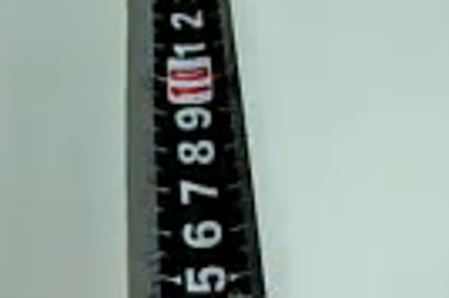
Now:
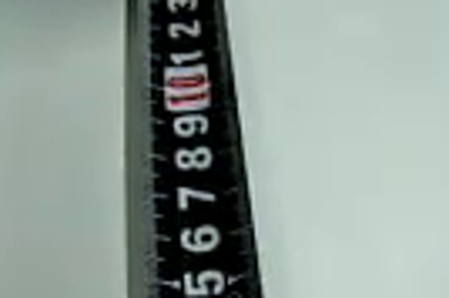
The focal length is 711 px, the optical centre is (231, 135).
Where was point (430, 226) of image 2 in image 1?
[417, 109]
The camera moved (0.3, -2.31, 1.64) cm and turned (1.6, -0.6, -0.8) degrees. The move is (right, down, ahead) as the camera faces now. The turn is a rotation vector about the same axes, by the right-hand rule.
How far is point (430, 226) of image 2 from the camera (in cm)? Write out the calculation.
Match in image 1: (417, 109)
Lens distortion: too large to triangulate
Depth by eye ≈ 16.6 cm
